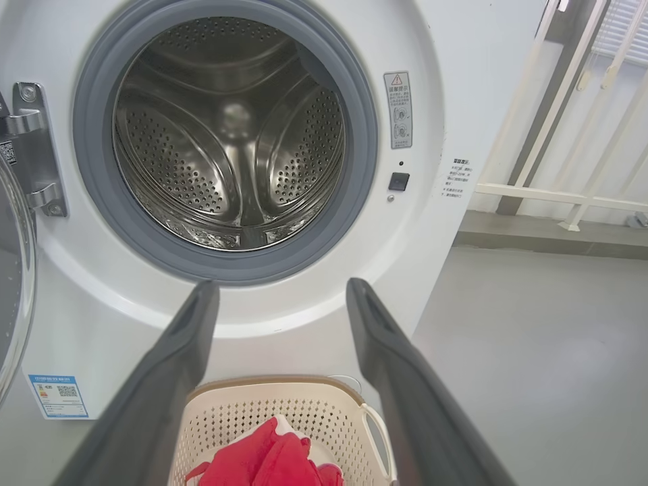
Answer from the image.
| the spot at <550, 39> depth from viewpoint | 142 centimeters |
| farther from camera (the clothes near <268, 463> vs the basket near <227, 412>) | the basket |
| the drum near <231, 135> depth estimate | 71 centimeters |
